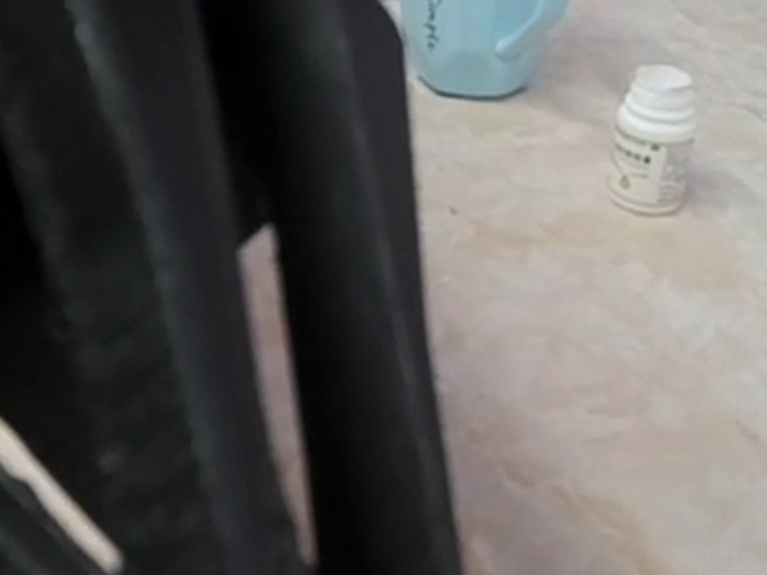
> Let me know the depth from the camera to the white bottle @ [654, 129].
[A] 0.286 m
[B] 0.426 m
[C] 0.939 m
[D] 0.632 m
B
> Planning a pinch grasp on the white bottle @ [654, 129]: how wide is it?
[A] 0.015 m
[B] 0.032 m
B
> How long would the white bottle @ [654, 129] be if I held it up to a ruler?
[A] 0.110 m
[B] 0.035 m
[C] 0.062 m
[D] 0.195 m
C
